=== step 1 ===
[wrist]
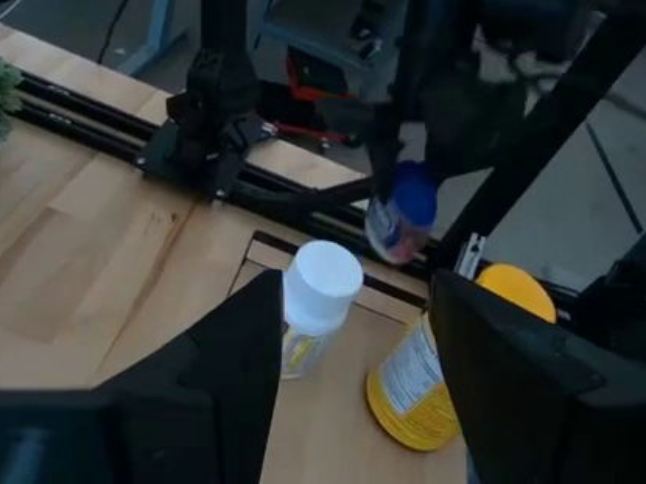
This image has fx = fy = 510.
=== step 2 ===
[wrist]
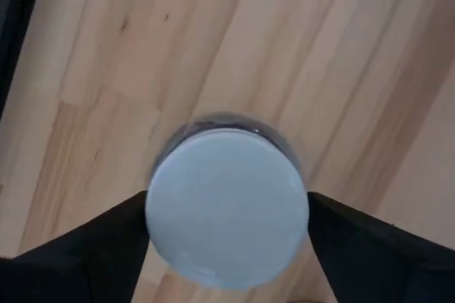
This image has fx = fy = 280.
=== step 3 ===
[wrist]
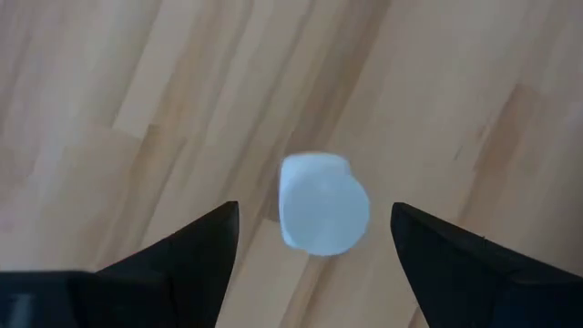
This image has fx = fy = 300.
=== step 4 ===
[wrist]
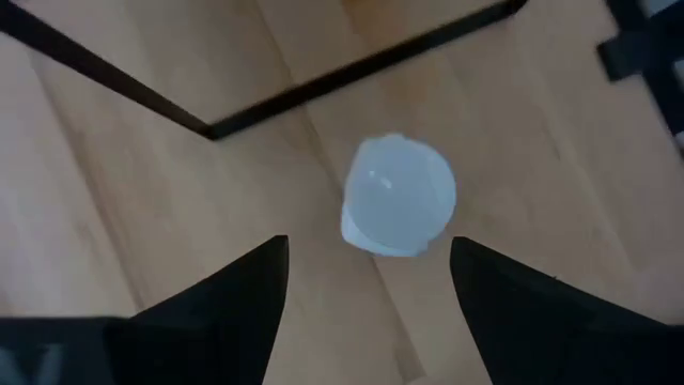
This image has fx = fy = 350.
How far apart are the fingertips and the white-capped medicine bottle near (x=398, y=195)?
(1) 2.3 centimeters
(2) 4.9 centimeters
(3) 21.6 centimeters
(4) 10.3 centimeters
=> 1
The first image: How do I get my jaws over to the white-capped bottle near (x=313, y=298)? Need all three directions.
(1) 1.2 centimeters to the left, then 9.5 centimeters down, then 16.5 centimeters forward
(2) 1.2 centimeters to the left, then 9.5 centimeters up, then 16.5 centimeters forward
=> 1
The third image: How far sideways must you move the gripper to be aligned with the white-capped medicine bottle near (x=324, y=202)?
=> 0.3 centimeters to the right
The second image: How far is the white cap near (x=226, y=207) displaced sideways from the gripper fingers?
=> 0.5 centimeters to the left
